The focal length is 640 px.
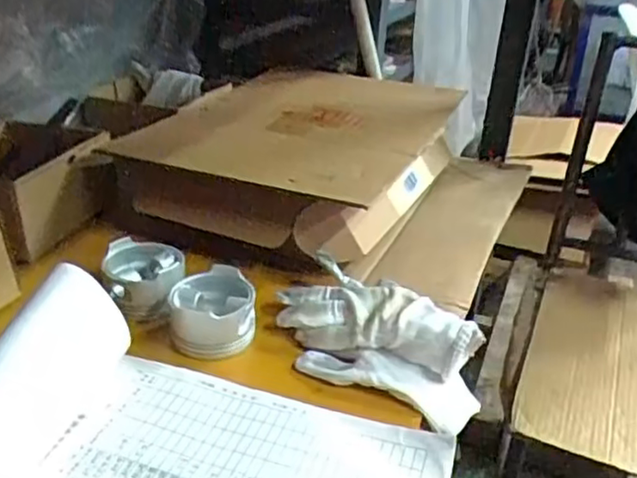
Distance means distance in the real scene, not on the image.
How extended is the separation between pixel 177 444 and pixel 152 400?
51 millimetres

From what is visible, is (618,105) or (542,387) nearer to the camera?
(542,387)

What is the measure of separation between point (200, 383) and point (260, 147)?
317 millimetres

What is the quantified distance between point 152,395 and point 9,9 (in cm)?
48.9

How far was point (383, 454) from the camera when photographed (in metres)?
0.47

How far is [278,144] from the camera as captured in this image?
766 mm

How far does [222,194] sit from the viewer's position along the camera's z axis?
684 millimetres

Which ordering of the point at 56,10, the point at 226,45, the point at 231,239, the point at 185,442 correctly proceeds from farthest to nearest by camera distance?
the point at 226,45, the point at 56,10, the point at 231,239, the point at 185,442

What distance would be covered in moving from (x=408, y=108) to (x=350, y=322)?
0.42m

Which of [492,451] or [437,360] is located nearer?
[437,360]

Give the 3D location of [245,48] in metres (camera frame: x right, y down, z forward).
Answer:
(-0.148, -0.386, 1.299)

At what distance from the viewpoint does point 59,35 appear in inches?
31.92

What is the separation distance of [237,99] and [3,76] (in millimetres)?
299

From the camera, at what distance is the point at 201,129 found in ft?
2.71

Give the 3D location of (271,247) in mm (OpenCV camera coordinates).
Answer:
(-51, 9, 695)

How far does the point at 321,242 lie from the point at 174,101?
1.548 feet

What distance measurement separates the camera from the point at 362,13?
3.308ft

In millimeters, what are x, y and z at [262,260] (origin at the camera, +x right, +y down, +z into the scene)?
(-62, 24, 714)

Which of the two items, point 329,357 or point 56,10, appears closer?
point 329,357

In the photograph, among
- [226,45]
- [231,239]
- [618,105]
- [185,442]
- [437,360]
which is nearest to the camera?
[185,442]

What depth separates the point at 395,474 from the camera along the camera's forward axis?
0.46 metres

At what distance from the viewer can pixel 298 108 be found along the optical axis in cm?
89.3

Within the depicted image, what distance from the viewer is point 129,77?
39.00 inches
